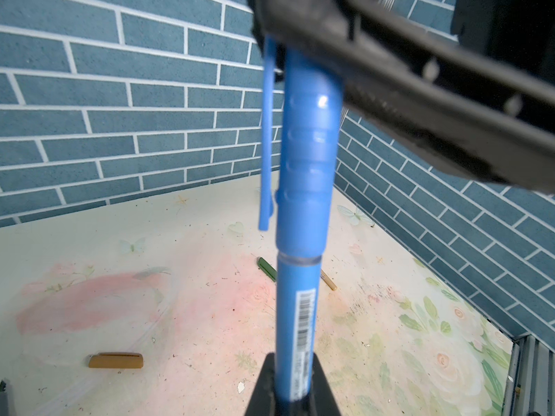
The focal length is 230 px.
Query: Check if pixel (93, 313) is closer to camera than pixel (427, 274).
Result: Yes.
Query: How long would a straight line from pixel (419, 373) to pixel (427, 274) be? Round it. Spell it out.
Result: Twenty-seven centimetres.
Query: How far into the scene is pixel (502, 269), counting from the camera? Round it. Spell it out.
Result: Fifty-four centimetres.
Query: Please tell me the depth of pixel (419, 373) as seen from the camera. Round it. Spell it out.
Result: Thirty-eight centimetres.
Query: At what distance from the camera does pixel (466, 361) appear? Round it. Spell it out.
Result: Forty-two centimetres.
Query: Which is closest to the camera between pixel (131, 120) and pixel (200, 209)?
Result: Pixel (131, 120).
